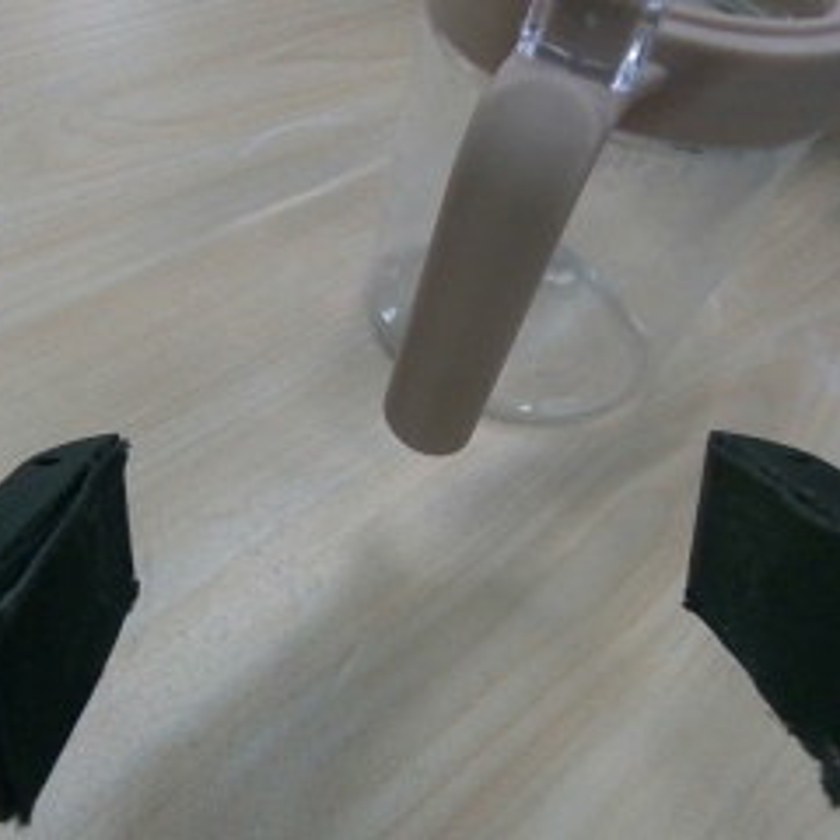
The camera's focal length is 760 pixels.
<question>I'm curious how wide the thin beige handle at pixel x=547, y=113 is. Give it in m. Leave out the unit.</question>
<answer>0.017</answer>
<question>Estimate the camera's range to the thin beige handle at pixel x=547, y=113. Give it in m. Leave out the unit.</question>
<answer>0.101</answer>
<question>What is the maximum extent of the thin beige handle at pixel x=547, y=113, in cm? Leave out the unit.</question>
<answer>6.7</answer>
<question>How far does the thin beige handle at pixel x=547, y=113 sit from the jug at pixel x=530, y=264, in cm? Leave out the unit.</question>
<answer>2.1</answer>
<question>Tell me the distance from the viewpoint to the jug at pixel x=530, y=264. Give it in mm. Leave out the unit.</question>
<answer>112</answer>
